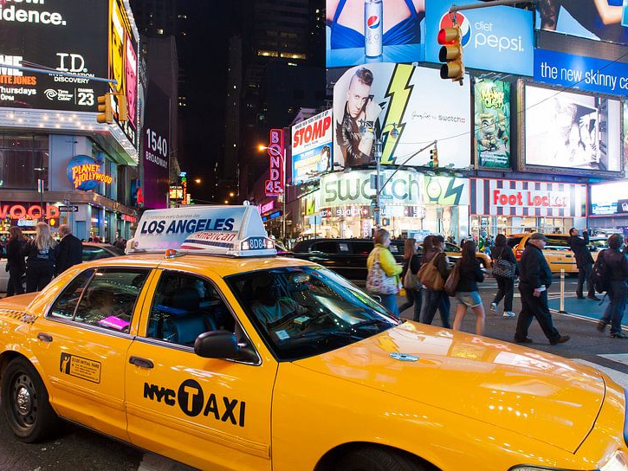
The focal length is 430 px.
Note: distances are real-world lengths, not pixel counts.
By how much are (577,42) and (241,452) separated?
5034 centimetres

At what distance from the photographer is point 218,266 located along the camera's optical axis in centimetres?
310

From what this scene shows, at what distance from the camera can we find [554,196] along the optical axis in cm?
3631

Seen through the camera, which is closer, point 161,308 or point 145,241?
point 161,308

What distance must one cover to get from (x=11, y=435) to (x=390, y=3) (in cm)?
3884

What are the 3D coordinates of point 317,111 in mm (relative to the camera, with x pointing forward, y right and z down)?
(52481, 411, -14991)

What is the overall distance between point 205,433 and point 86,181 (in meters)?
25.6

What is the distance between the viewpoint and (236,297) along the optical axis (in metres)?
2.82

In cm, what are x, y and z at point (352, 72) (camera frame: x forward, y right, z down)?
(3213, 281, -1205)

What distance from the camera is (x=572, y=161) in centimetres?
3633

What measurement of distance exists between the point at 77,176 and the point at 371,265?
23.2 metres

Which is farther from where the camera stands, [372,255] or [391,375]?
[372,255]

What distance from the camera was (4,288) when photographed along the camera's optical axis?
12.4 meters

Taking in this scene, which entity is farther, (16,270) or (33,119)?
(33,119)

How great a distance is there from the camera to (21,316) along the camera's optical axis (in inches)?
153

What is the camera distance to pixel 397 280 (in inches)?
280

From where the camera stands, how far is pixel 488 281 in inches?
699

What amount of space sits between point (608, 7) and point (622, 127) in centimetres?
1369

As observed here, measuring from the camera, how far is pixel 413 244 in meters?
8.14

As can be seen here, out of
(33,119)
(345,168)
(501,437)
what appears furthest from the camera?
(345,168)

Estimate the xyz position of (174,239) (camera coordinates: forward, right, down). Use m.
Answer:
(4.18, -1.35, 0.04)

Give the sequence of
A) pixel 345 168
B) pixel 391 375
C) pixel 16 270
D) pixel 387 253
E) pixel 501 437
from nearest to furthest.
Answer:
pixel 501 437, pixel 391 375, pixel 387 253, pixel 16 270, pixel 345 168

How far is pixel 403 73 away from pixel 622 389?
32.0 metres
